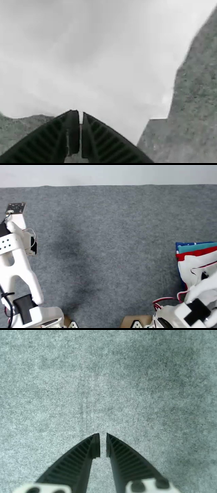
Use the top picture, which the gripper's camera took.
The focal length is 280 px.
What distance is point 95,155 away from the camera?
4.11 inches

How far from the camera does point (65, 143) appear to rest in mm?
116

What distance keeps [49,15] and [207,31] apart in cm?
10.7

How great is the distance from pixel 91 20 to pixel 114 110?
68mm

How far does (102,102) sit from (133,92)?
0.078 feet

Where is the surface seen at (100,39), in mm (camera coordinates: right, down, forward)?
(-6, -28, 192)

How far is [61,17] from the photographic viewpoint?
182mm

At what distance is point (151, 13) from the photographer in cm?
18.6

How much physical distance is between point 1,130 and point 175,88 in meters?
0.148

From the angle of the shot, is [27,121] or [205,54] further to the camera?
[27,121]

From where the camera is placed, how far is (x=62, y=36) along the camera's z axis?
0.188 meters

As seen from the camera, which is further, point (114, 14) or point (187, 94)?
point (187, 94)

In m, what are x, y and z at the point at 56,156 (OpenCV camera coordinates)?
(-0.019, 0.027, 0.103)

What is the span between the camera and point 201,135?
0.713 ft

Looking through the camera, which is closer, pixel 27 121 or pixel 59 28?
pixel 59 28

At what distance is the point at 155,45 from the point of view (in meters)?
0.196

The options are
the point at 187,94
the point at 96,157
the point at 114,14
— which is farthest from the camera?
the point at 187,94

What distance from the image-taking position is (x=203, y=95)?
21.1 centimetres

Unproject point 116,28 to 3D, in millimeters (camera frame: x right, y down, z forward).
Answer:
(5, -36, 189)

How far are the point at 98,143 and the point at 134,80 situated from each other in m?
0.100

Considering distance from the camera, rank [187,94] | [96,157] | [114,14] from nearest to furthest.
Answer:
1. [96,157]
2. [114,14]
3. [187,94]

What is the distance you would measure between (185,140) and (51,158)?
0.145 meters

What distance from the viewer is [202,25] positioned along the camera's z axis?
19.3 centimetres
